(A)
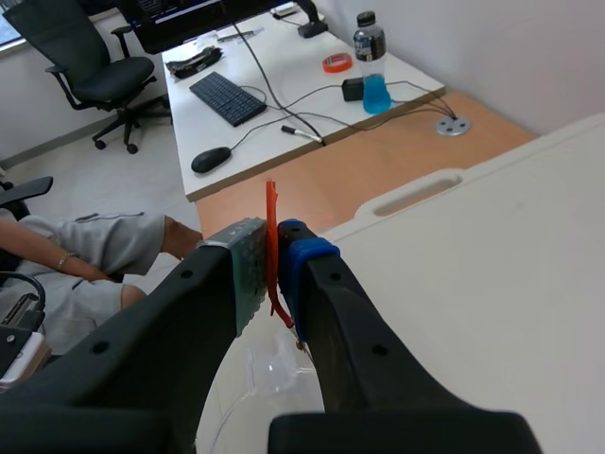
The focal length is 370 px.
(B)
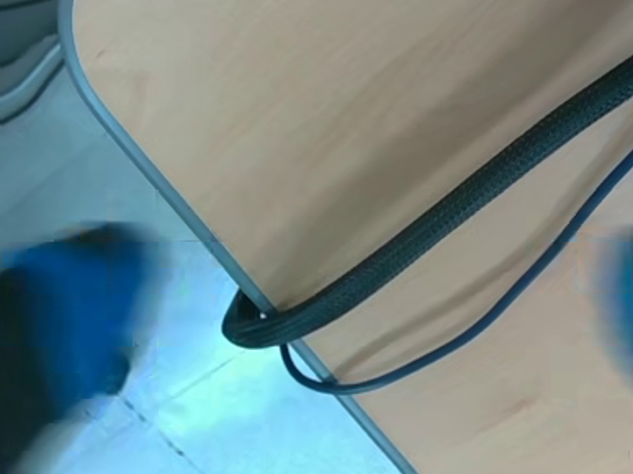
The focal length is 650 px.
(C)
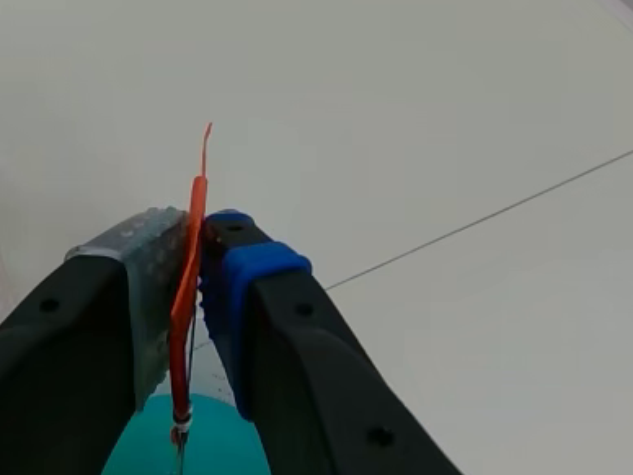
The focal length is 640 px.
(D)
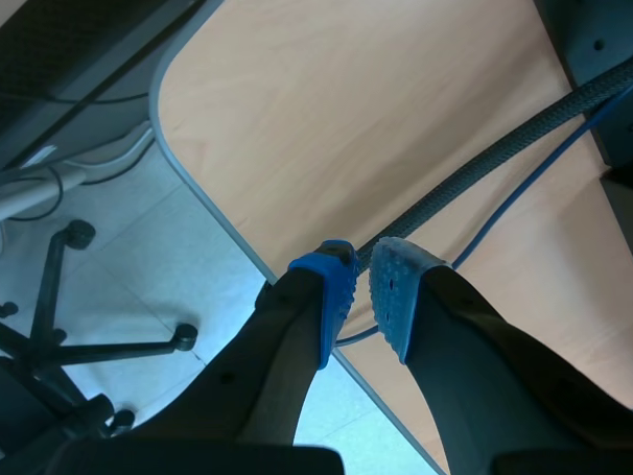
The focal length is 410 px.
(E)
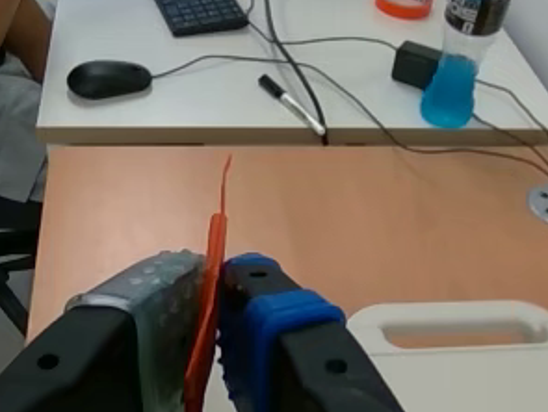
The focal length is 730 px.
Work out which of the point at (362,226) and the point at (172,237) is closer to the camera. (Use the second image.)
the point at (362,226)
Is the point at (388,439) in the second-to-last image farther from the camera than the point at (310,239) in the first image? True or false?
true
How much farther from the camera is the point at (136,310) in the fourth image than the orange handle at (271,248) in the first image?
990mm
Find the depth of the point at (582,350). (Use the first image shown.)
roughly 258mm
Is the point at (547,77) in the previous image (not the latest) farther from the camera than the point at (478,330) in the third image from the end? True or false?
false
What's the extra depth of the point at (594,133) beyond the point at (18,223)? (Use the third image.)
roughly 90mm
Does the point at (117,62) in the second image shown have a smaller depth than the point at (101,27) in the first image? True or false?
true
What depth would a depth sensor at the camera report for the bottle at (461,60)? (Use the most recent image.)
roughly 921mm
